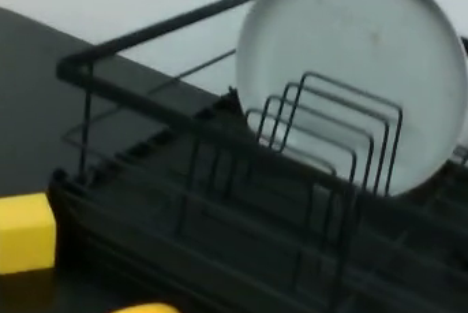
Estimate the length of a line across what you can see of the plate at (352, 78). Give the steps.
Physical span ≈ 18.6 cm
Opposite edges: (245, 21), (466, 115)
Apparent span = sqrt((466 - 245)^2 + (115 - 21)^2) = 240 px
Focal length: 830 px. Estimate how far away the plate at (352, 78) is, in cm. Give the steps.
Depth = focal length * physical span / apparent span = 830 * 18.6 / 240 = 64.3 cm
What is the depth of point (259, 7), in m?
0.649
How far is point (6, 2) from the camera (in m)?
0.929
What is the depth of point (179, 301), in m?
0.520
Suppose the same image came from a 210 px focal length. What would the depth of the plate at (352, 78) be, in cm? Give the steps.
Depth = focal length * physical span / apparent span = 210 * 18.6 / 240 = 16.3 cm
